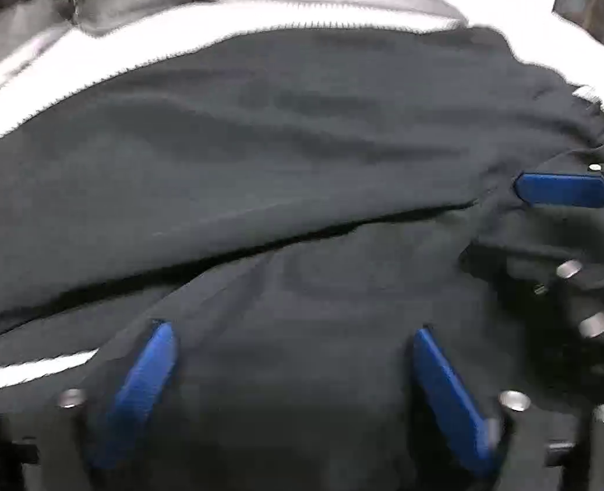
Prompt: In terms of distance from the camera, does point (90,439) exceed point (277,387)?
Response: No

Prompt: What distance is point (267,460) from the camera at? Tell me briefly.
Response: Estimated at 10 cm.

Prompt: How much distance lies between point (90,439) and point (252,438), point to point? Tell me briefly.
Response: approx 6 cm

